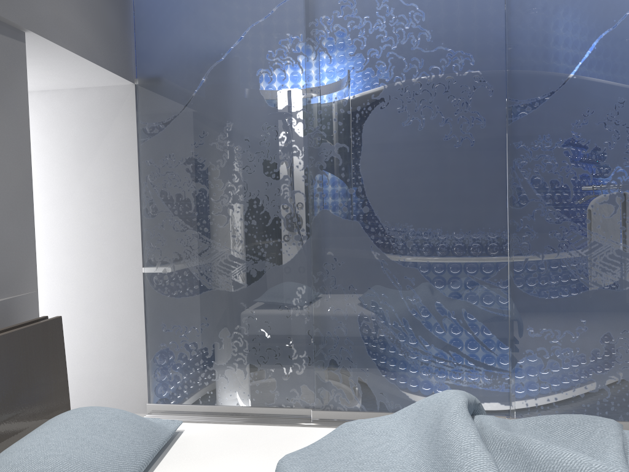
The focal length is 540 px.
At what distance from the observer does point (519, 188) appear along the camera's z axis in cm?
287

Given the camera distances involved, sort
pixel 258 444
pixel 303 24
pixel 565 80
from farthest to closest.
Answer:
pixel 303 24
pixel 565 80
pixel 258 444

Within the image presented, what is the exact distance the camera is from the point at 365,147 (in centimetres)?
301

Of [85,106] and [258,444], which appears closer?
[258,444]

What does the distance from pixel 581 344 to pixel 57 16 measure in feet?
9.96

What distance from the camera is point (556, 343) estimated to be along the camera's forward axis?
287cm

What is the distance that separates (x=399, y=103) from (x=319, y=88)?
0.45 meters

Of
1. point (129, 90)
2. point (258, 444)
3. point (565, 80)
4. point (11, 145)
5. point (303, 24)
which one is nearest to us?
point (258, 444)

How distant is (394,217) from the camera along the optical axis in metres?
3.00

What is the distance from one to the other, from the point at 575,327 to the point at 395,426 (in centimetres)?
148

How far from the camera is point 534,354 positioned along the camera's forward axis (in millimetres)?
2895

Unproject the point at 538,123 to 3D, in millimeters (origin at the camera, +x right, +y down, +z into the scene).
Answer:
(1166, -584, 2836)

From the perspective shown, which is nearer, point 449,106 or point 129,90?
point 449,106

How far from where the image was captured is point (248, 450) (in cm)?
180

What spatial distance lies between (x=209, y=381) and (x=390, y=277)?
4.10 ft

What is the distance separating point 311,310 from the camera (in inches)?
123

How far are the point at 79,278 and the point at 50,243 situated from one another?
287mm

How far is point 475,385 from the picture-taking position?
9.76 feet

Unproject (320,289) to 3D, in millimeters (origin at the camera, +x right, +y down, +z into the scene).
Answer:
(33, 301, 3085)

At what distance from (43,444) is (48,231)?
2176 millimetres

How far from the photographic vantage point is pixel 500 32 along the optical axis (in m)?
2.87

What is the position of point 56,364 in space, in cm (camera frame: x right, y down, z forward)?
(-100, 50, 211)

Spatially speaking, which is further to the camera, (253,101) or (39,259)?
(39,259)
